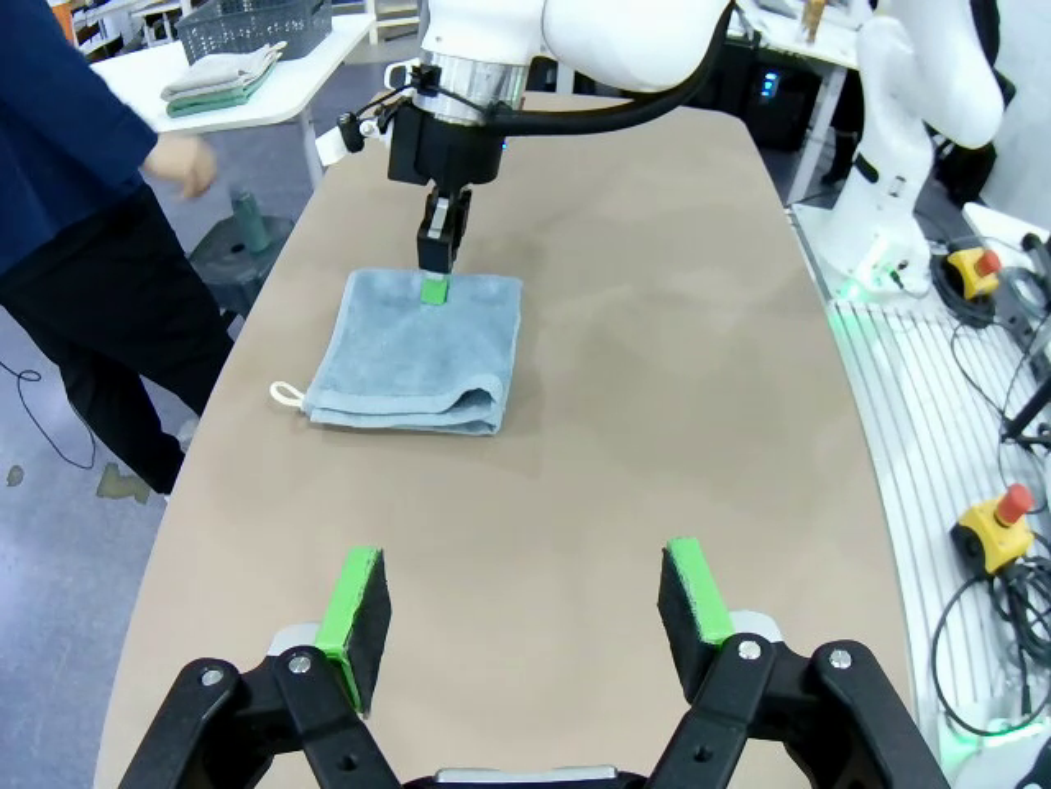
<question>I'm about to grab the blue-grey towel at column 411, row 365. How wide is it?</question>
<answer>168 mm.</answer>
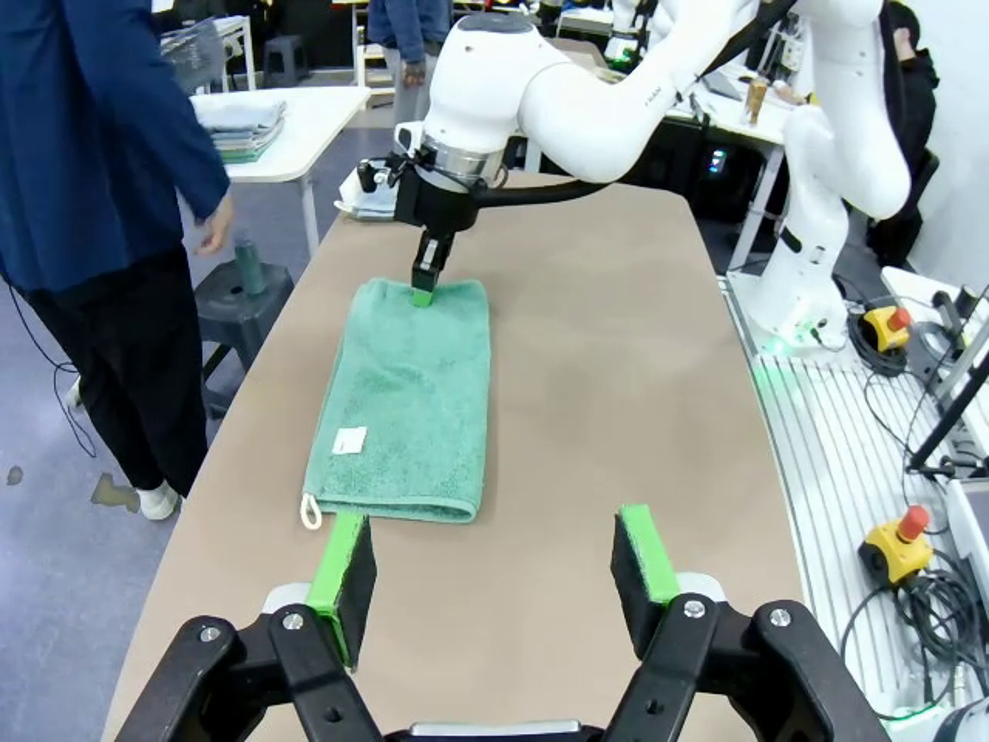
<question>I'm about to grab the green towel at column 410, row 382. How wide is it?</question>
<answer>168 mm.</answer>
